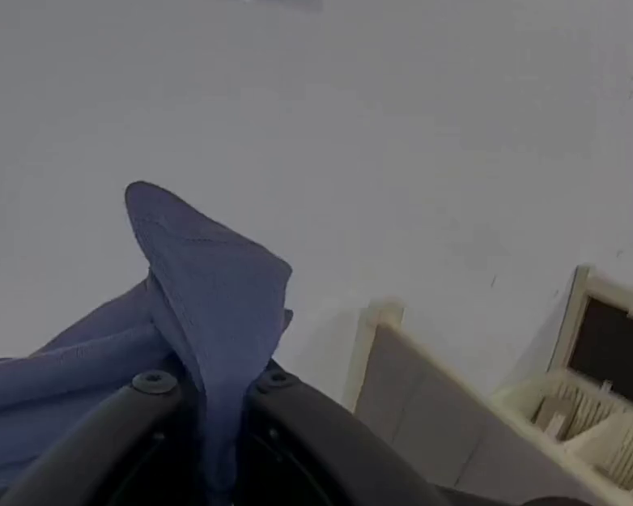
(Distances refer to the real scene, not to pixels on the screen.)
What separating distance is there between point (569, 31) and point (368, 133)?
29.46 inches

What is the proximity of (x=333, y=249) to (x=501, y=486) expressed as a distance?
0.539m

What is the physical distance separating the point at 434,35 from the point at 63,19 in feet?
2.395

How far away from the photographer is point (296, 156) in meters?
0.826

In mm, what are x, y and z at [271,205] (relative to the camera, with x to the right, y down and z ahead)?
(-81, -86, 834)

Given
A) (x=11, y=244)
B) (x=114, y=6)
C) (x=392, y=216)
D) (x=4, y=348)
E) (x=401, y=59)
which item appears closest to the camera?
(x=114, y=6)

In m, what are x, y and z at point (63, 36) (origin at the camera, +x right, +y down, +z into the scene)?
(-0.393, -0.332, 0.585)

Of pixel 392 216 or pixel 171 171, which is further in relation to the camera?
pixel 392 216

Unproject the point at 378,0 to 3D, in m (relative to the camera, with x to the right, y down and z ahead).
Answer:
(0.138, -0.482, 0.805)

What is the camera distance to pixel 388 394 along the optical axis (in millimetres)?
809

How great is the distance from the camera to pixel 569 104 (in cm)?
114.9

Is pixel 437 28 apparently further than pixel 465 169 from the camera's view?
No

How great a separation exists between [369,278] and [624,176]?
1081mm

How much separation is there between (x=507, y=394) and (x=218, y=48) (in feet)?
4.310

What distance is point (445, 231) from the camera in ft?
3.425

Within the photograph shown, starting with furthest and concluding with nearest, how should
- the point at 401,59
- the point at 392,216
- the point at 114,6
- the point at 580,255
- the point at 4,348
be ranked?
the point at 580,255 > the point at 392,216 > the point at 401,59 > the point at 4,348 > the point at 114,6

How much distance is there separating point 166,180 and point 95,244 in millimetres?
164

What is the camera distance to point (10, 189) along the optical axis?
0.623 meters

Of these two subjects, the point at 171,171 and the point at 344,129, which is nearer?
the point at 171,171

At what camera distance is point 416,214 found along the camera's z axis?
99.0 centimetres

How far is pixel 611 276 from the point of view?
1510 mm

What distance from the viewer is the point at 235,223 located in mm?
813

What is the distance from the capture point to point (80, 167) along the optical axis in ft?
2.181
